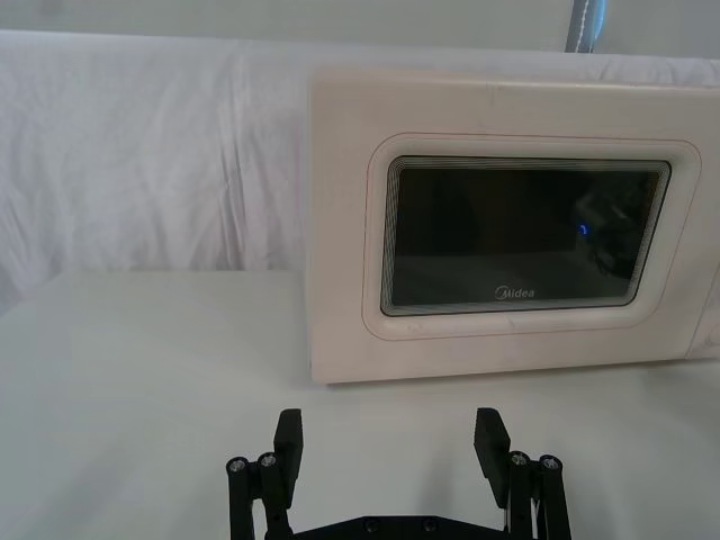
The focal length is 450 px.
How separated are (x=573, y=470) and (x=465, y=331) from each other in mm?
123

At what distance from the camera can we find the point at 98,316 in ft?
1.619

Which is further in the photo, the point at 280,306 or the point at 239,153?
the point at 239,153

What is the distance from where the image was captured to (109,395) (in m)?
0.374

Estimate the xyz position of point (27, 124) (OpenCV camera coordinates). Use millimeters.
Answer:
(-451, -197, 593)

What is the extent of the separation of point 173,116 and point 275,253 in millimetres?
238

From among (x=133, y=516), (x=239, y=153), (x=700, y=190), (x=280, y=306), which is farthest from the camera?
(x=239, y=153)

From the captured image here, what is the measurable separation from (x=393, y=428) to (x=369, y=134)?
0.219m

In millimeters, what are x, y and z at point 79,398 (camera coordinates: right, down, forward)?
(-238, 107, 369)

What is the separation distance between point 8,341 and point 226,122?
36.8 centimetres

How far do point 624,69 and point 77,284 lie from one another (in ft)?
2.681

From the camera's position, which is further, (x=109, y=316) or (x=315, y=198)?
(x=109, y=316)

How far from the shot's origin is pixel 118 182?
2.075ft

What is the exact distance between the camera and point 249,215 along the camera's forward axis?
0.668m

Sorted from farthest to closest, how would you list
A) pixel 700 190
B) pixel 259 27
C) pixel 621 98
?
pixel 259 27 → pixel 700 190 → pixel 621 98

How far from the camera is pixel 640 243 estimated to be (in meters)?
0.367

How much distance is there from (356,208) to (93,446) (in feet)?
0.845

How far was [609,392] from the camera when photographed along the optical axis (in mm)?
387

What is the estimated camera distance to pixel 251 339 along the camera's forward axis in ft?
1.514

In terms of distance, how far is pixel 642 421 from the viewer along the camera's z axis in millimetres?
355

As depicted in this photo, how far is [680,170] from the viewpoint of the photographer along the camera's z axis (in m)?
0.341

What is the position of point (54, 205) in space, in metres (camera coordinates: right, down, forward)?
(-0.445, -0.095, 0.636)

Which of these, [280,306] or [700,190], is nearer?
[700,190]
